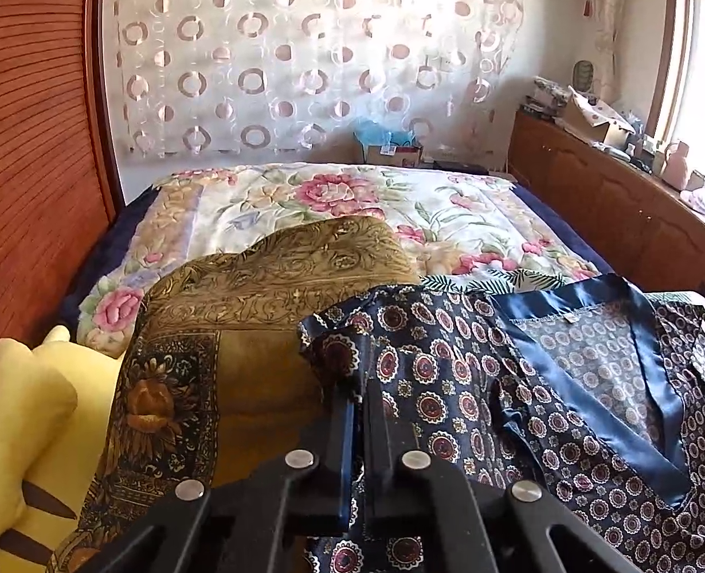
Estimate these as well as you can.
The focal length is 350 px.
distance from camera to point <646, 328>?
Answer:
about 278 millimeters
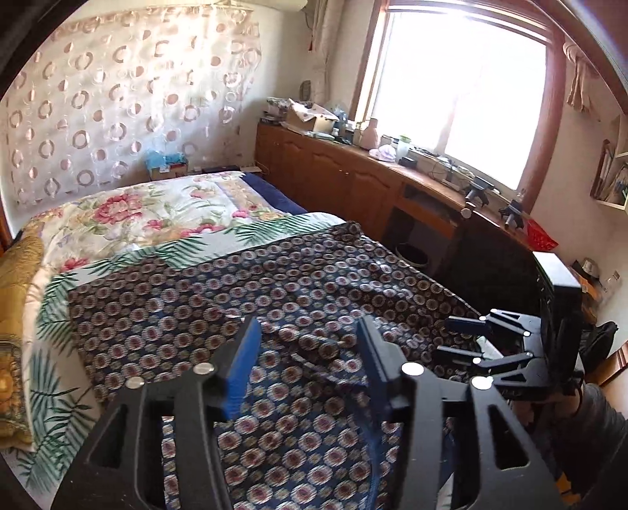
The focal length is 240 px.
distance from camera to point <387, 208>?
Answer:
about 1274 millimeters
